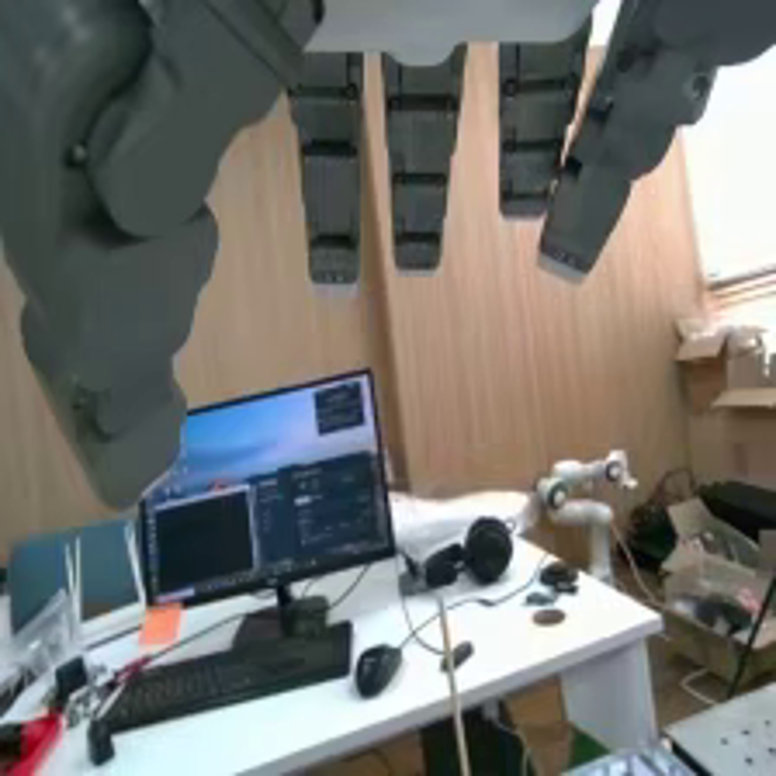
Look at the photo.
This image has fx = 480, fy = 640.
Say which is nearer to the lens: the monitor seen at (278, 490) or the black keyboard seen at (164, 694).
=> the black keyboard
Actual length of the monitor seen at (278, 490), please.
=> about 20.9 in
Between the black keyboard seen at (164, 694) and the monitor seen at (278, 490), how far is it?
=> about 14.1 in
